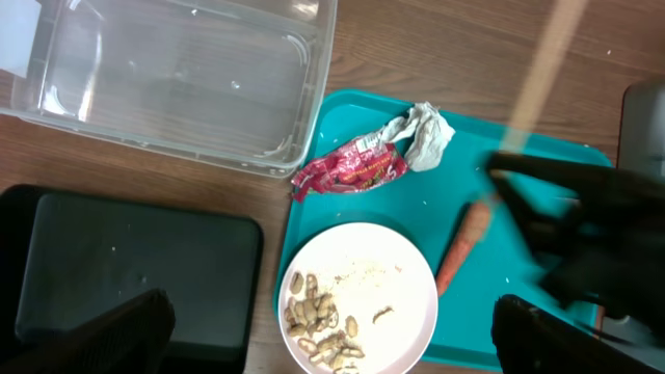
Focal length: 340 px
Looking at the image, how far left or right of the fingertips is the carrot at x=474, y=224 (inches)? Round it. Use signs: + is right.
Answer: +7
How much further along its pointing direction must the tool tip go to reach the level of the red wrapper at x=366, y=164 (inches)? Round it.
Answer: 12
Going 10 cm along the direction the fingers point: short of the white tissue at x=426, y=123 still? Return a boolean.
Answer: True
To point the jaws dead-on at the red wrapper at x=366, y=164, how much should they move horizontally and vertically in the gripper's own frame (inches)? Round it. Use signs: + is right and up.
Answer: +2, -3
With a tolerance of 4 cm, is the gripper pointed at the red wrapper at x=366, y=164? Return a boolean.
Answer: False
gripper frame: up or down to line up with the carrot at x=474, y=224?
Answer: down
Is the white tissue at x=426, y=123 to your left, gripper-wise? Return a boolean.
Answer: False
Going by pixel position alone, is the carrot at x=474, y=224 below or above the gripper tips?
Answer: Above
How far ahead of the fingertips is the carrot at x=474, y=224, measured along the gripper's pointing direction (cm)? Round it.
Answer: 27
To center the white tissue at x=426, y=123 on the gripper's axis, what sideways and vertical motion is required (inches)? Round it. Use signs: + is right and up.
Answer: +4, -1
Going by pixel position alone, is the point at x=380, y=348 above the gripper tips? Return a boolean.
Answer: False
